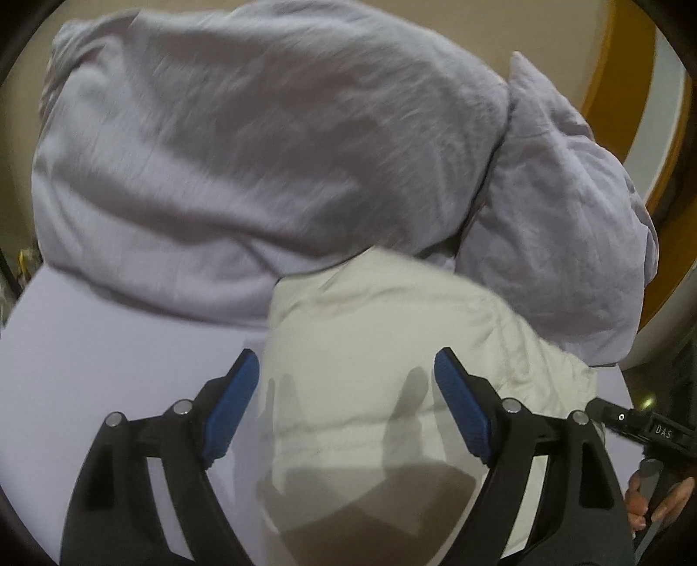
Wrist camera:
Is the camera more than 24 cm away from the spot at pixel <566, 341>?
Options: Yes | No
Yes
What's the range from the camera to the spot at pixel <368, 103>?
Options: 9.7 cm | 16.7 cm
16.7 cm
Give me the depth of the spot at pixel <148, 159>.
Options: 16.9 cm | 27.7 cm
16.9 cm
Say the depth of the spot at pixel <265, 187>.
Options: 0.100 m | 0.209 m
0.209 m
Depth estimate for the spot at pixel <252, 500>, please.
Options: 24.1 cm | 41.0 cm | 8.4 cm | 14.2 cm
14.2 cm
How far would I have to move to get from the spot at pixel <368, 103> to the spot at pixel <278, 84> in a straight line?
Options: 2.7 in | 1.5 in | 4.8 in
2.7 in
